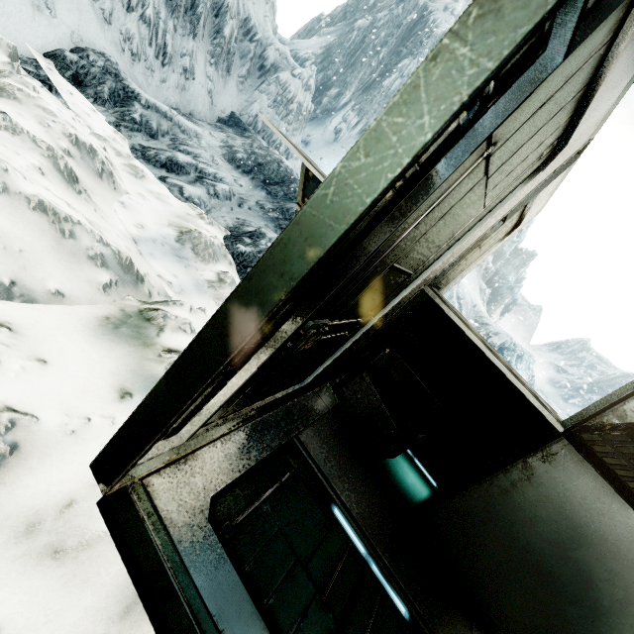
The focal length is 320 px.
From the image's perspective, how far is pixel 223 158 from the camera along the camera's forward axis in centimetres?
1375

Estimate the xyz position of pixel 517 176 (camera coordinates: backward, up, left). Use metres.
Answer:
(-1.61, 0.71, -1.02)

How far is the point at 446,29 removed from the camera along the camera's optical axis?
32.4m

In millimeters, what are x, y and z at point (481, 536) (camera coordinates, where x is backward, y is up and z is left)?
(-2318, -1605, -1206)

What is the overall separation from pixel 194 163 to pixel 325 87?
90.4ft

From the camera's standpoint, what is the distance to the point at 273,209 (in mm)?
13352

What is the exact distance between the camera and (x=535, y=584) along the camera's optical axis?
2.18m

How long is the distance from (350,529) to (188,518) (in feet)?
3.69

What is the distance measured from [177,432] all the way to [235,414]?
388mm

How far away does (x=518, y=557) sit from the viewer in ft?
7.28

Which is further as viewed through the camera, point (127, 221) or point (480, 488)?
point (127, 221)

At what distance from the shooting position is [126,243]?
648 centimetres

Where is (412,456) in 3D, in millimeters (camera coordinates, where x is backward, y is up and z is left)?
(-3418, -1501, -1031)

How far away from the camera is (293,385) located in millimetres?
2354

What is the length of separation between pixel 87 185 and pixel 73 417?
5.73m

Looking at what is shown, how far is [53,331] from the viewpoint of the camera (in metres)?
3.86

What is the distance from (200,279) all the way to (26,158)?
3.58m

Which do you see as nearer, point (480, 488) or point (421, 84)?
point (421, 84)

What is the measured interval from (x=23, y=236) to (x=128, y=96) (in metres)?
10.6

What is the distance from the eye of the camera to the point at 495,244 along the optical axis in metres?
3.44

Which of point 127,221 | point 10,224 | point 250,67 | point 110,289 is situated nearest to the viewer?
point 10,224

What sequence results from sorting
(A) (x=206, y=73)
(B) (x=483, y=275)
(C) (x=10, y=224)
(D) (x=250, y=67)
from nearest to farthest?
1. (C) (x=10, y=224)
2. (A) (x=206, y=73)
3. (D) (x=250, y=67)
4. (B) (x=483, y=275)

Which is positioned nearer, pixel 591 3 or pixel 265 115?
pixel 591 3
